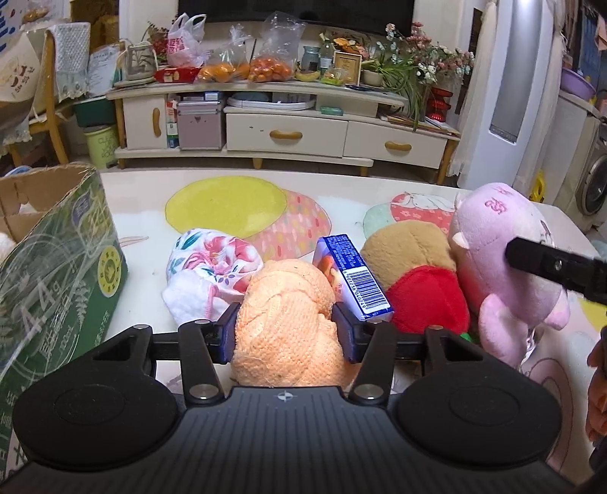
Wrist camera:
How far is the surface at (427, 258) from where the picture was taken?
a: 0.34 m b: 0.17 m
b
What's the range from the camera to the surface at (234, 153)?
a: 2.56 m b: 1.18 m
b
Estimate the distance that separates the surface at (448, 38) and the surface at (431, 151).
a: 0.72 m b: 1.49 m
a
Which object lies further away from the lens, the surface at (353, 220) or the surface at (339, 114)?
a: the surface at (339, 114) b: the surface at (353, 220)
a
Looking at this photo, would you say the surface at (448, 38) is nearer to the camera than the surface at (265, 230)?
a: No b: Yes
a
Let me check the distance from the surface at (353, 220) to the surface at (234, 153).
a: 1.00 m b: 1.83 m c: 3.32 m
a
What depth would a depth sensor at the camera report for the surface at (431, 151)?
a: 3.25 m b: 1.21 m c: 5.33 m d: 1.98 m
b
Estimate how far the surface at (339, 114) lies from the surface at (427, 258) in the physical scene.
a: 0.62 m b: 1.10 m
b
